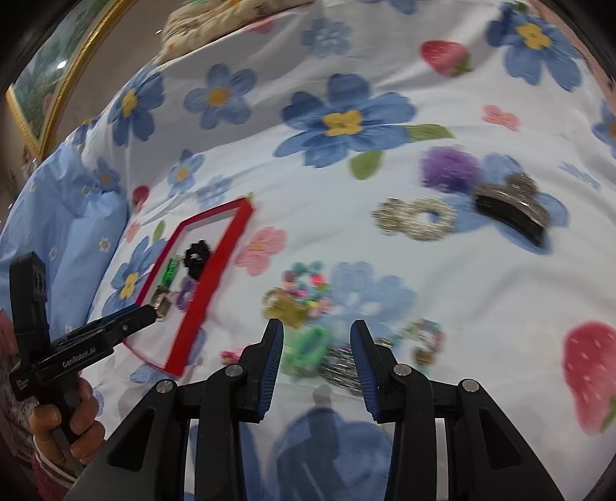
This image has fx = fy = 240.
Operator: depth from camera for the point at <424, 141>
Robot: ~11.8 in
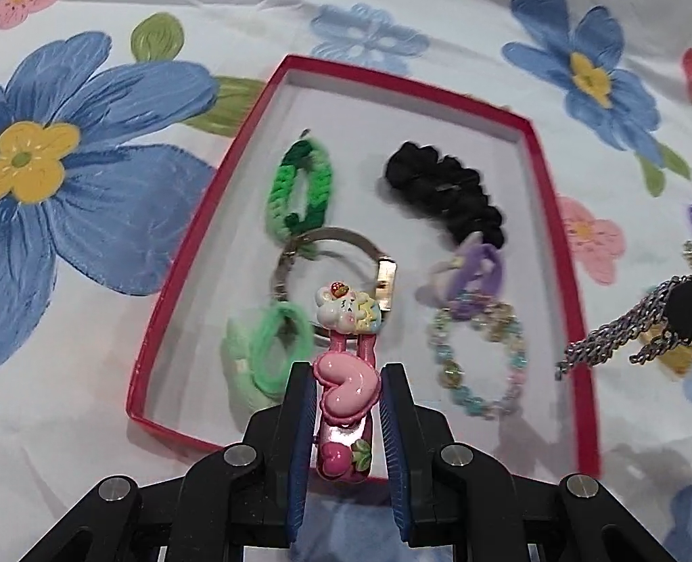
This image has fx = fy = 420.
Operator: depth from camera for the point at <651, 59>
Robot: ~17.4 in
